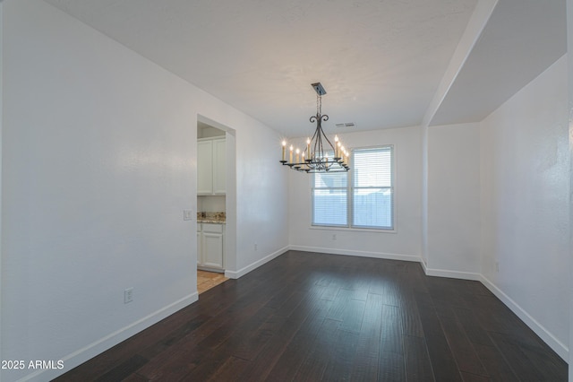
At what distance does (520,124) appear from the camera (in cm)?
272

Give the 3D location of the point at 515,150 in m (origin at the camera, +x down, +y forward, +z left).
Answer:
(-0.47, 2.84, -2.65)

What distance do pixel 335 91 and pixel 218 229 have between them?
9.66 ft

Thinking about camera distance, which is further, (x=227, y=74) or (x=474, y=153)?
(x=474, y=153)

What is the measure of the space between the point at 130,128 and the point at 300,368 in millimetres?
2628

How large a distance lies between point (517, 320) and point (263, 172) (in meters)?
4.12

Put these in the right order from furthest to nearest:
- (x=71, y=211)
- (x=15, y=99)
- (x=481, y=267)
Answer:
(x=481, y=267), (x=71, y=211), (x=15, y=99)

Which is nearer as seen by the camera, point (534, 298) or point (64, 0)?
point (64, 0)

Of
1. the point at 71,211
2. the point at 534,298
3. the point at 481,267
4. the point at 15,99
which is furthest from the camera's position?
the point at 481,267

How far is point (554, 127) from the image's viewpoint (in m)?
2.18

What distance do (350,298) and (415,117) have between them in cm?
338

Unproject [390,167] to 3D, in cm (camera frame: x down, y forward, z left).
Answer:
(-51, 525, -223)

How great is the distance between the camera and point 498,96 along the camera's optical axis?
2.86 m

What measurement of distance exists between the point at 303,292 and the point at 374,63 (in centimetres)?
299

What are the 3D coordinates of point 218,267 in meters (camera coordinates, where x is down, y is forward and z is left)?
(1.35, 4.34, 1.21)

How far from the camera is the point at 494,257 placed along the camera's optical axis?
11.3ft

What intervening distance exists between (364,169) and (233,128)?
3042 millimetres

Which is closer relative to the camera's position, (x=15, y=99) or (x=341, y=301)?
(x=15, y=99)

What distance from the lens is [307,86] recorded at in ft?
10.4

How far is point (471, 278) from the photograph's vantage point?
3.94m

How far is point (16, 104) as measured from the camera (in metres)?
1.64

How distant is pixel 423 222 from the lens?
4.75 meters

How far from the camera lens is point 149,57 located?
2541 millimetres
